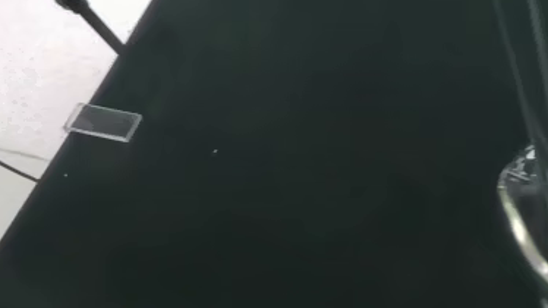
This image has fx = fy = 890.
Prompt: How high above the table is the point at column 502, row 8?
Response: 0.0 in

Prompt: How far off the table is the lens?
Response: 13.0 in

